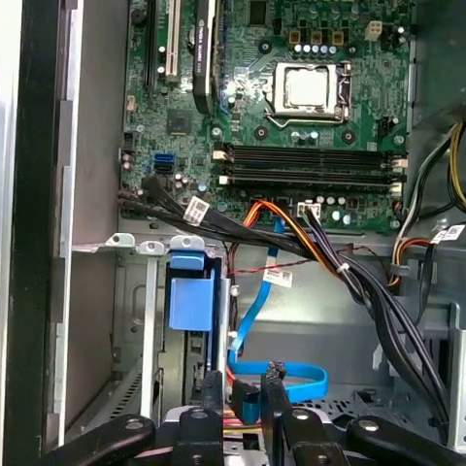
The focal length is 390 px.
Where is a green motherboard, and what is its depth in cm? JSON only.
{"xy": [298, 125], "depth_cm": 33.0}
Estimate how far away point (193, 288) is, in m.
0.195
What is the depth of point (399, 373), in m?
0.226
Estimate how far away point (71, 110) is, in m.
0.185
